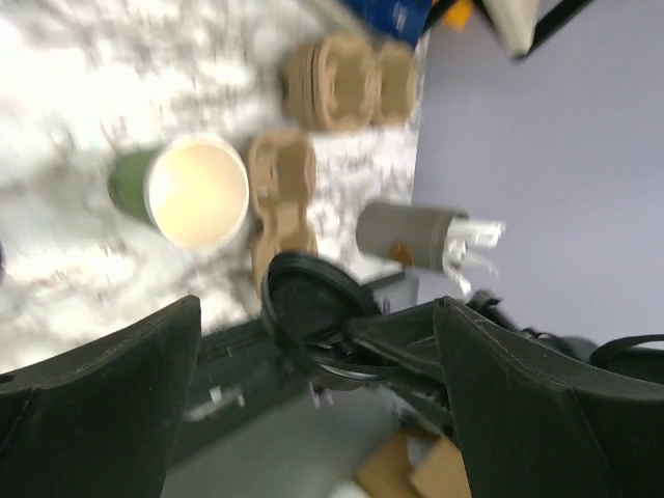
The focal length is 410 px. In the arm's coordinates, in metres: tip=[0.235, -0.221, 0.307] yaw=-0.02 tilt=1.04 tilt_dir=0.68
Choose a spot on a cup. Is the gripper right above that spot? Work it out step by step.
Cup: at (185, 187)
Where the gripper would land: (35, 215)
Offset right in the picture ~ 0.106 m
Offset up in the picture ~ 0.014 m
Picture right, in the arm's axes = (cos(yaw), sin(yaw)) = (cos(-0.02), sin(-0.02)) = (1.000, -0.020)
Picture up, in the arm's axes = (-sin(yaw), cos(yaw)) = (0.020, 1.000)
Move = offset right * picture right + offset up * picture up = 0.106 * (1.000, -0.020) + 0.014 * (0.020, 1.000) = (0.106, 0.012) m
Target = tip + move = (0.235, -0.221) + (0.106, 0.012) = (0.341, -0.209) m
Distance to move = sqrt(0.106**2 + 0.012**2) = 0.107 m
Lined up (within 0.02 m)? 0.107 >= 0.02, so no
